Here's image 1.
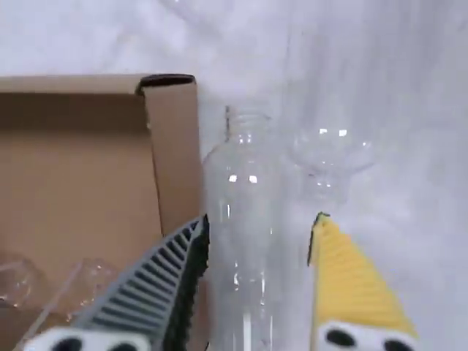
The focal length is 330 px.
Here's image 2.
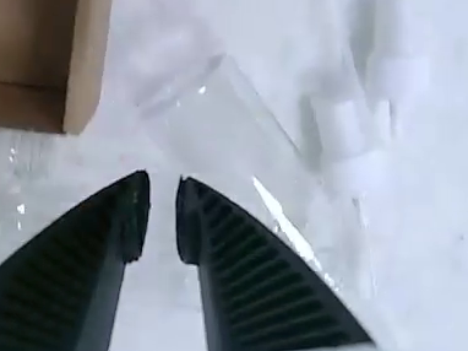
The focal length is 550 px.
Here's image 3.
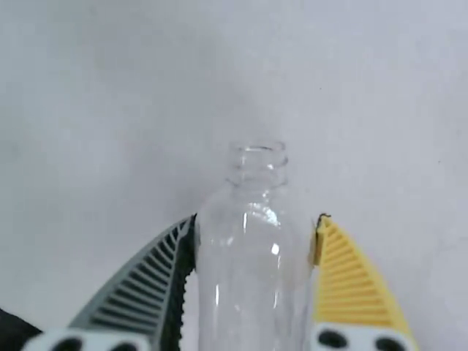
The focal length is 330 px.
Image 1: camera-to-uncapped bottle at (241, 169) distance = 170 mm
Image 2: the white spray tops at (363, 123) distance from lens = 233 mm
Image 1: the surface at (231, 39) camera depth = 156 mm
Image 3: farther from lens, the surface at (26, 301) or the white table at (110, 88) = the surface at (26, 301)
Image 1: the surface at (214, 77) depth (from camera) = 162 mm
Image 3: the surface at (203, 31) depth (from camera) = 179 mm
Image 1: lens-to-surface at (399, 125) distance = 148 mm
